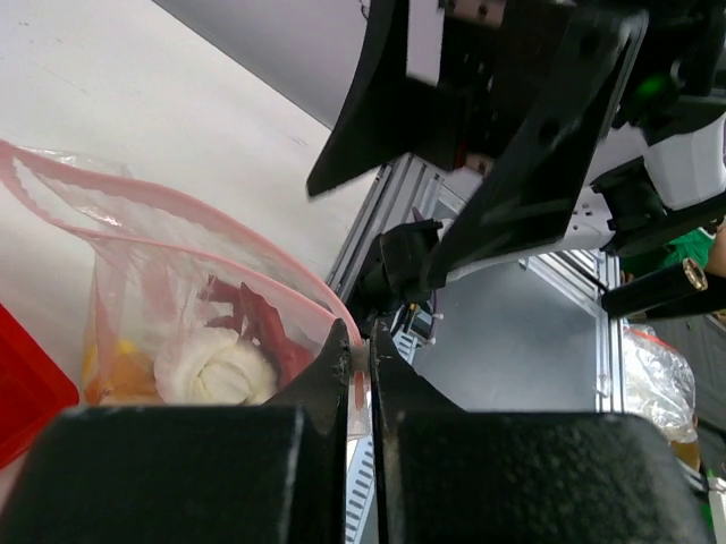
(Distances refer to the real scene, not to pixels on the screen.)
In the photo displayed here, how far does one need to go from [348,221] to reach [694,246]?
1048 mm

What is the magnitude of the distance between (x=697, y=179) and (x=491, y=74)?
0.302 meters

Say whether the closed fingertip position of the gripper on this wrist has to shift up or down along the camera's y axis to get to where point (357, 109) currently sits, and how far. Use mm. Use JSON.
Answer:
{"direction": "up", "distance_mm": 112}

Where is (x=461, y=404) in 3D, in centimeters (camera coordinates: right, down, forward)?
(13.3, 18.1, 62.3)

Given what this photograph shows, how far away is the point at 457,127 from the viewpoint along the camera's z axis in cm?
25.5

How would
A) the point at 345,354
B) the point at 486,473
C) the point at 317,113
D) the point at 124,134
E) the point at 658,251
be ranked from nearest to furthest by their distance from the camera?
the point at 486,473 → the point at 345,354 → the point at 124,134 → the point at 317,113 → the point at 658,251

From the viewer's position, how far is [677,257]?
121.1 centimetres

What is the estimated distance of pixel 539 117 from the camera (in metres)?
0.186

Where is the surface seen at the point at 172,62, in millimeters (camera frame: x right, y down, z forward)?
(-274, -301, 621)

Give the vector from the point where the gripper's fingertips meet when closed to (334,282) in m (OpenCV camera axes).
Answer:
(-0.043, -0.008, 0.453)

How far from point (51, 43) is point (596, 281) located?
1022 mm

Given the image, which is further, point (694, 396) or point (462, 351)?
point (694, 396)

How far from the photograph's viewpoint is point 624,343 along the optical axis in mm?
908

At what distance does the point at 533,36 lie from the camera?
20.2 centimetres

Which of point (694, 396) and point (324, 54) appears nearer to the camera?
point (324, 54)

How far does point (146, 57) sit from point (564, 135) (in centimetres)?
61.5

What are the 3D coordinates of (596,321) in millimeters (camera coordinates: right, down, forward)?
(463, 93, 890)

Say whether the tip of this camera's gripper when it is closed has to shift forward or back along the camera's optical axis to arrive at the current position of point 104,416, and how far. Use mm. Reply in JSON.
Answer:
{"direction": "back", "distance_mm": 114}

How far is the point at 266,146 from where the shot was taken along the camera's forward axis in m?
0.643

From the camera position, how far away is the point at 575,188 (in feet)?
0.674

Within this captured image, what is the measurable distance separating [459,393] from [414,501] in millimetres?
628

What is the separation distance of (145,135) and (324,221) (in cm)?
25.3

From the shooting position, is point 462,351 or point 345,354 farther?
point 462,351

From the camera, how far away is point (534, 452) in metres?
0.032

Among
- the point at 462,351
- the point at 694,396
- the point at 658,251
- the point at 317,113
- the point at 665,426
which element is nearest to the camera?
the point at 462,351

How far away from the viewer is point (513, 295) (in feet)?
2.581

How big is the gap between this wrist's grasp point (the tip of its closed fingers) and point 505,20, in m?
0.165
